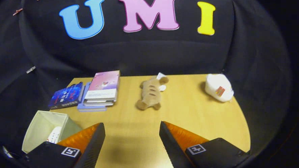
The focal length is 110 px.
### What's the range from the camera to the shoe at pixel (x=54, y=133)?
33.4 cm.

### What depth does the camera see the bench at pixel (x=183, y=110) at?
51.3 cm.

### What is the distance between the shoe at pixel (x=54, y=133) and the plush toy at pixel (x=151, y=93), measured point to point?
55.7 cm.

### What's the distance to the spot at (x=104, y=70) from the camera position?
82.4 cm.

### Give the range difference of the spot at (x=143, y=72) relative to the white bottle at pixel (x=218, y=87).
35.9 cm.

### The spot at (x=213, y=36) and the plush toy at pixel (x=151, y=93): which of them is farther from the lens?
The spot at (x=213, y=36).

